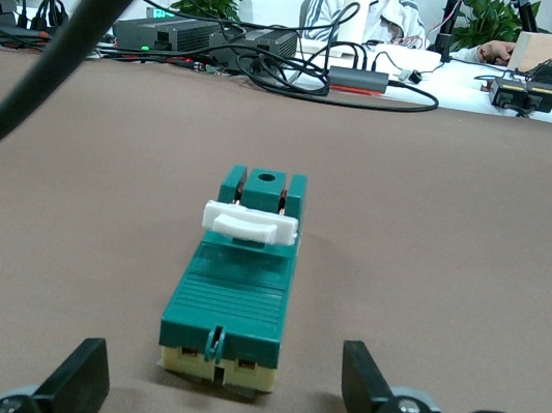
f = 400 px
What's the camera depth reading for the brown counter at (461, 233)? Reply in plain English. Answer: Depth: 0.275 m.
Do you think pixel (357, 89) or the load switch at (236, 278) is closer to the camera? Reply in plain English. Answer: The load switch at (236, 278) is closest.
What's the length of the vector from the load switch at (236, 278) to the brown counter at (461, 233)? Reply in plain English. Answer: Approximately 0.181 m.
